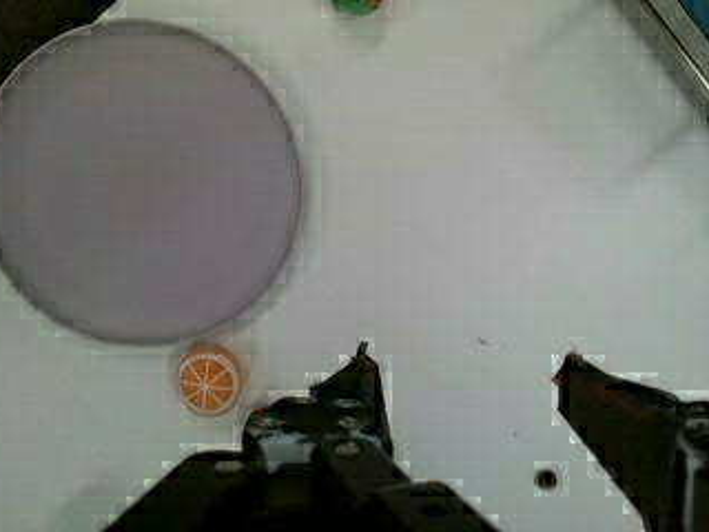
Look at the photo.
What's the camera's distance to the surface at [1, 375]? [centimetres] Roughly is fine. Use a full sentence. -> Relative to the camera, the surface at [1, 375] sits at a depth of 52 cm.
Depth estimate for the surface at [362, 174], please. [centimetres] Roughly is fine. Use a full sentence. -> The surface at [362, 174] lies at roughly 53 cm from the camera.
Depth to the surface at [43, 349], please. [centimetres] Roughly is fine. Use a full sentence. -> The camera sees the surface at [43, 349] at a depth of 52 cm.
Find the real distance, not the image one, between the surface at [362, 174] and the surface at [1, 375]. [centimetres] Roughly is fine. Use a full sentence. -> Measured point to point, the surface at [362, 174] and the surface at [1, 375] are 31 cm apart.
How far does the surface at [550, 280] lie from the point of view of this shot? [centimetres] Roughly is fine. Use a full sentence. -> The camera depth at the surface at [550, 280] is 53 cm.
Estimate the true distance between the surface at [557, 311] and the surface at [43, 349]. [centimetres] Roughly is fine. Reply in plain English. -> Straight-line distance, the surface at [557, 311] to the surface at [43, 349]: 39 cm.
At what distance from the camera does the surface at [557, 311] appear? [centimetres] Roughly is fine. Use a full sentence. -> In camera coordinates, the surface at [557, 311] has a depth of 53 cm.
